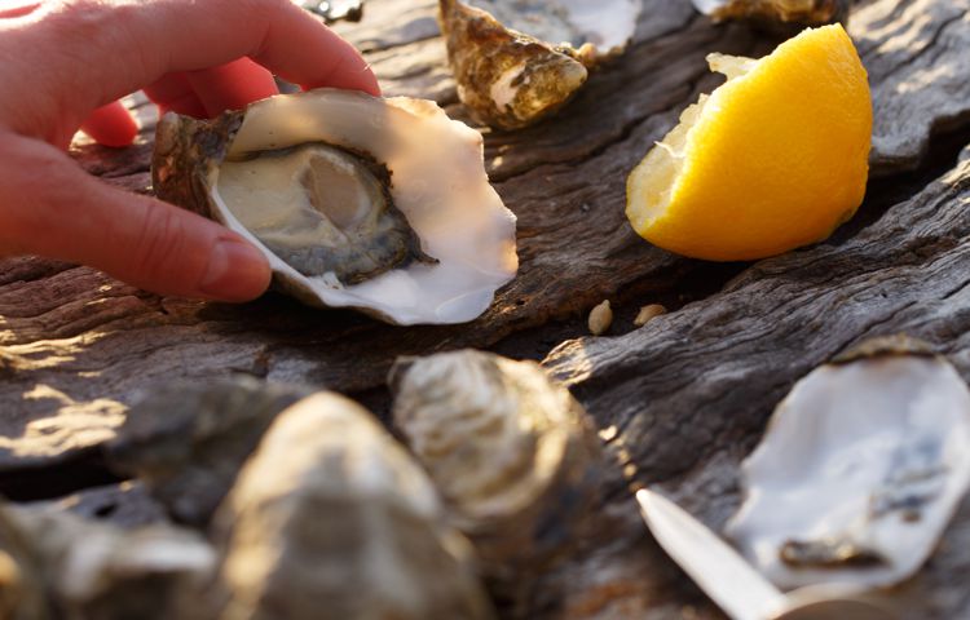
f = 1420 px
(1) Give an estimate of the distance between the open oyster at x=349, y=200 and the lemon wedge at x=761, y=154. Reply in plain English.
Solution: roughly 113 mm
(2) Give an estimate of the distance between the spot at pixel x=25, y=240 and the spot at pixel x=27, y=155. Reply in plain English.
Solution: roughly 21 mm
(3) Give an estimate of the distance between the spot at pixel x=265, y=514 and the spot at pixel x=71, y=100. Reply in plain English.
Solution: roughly 153 mm
